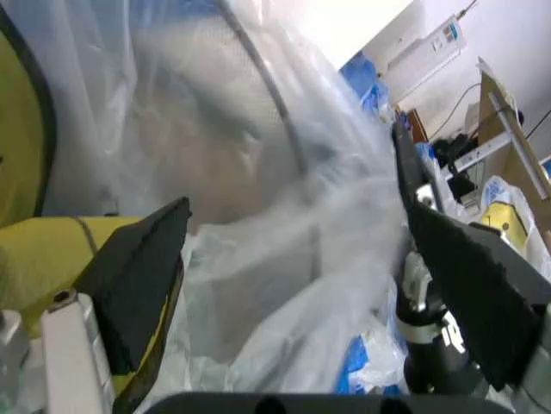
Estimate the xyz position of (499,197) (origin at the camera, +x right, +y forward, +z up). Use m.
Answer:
(0.573, 0.708, 0.030)

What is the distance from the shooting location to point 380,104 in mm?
1018

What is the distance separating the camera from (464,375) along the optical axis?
0.236 m

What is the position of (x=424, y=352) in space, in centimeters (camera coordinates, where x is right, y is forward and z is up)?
(13.2, 24.6, -9.2)

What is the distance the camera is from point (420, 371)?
25.8 cm

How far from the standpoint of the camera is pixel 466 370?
23.6 cm

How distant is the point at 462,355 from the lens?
0.235 m

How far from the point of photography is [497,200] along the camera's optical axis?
27.69 inches

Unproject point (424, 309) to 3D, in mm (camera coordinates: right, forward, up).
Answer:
(122, 228, -59)

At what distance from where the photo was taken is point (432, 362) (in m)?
0.245

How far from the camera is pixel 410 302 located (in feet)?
0.764

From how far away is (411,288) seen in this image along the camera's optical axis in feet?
0.738
